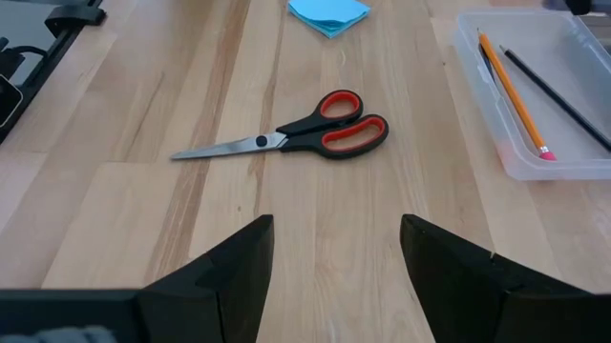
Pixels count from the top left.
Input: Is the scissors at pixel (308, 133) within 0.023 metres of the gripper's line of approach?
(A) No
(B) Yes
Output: B
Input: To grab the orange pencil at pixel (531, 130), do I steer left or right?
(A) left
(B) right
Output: B
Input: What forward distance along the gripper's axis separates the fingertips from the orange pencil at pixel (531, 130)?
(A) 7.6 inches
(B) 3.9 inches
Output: A
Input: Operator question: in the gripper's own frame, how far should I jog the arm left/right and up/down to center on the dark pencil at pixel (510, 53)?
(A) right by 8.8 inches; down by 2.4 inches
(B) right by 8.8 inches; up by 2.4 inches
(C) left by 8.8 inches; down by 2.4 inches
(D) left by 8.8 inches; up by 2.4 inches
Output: B
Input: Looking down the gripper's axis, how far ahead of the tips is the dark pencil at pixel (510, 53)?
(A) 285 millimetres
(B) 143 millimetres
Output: A
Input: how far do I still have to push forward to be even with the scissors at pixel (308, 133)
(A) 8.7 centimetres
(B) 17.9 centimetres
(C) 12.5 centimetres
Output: B
